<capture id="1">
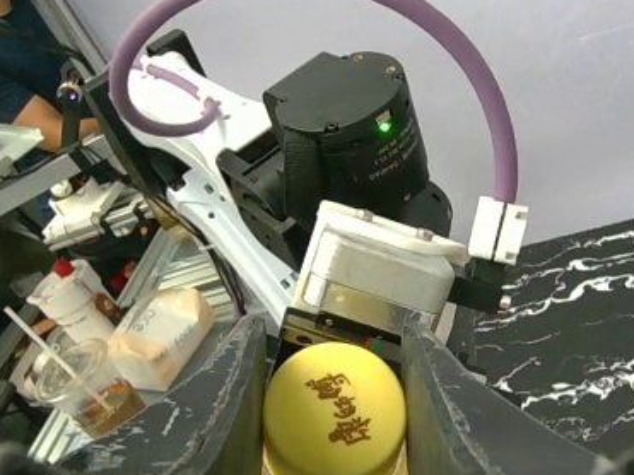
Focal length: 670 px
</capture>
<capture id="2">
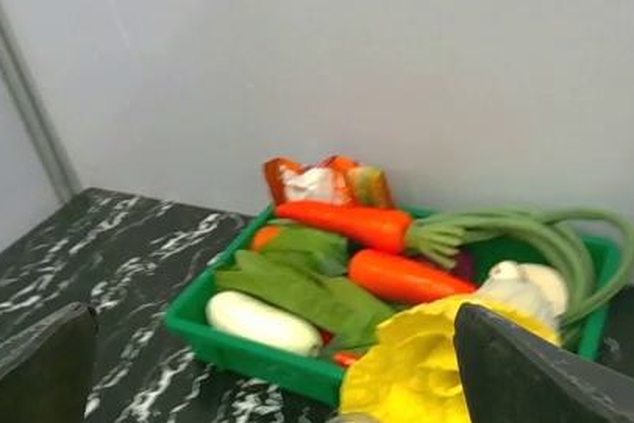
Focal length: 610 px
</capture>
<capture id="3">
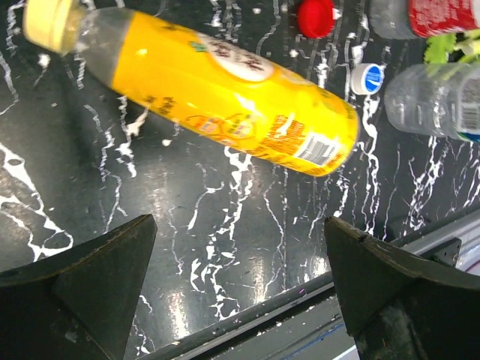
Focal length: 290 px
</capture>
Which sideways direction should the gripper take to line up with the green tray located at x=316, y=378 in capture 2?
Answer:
right
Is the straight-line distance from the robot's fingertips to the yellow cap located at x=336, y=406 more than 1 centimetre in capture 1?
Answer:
Yes
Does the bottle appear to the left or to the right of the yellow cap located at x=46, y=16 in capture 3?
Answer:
right
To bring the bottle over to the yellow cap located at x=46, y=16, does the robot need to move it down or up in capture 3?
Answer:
up
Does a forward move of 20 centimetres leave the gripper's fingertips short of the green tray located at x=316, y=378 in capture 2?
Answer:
No
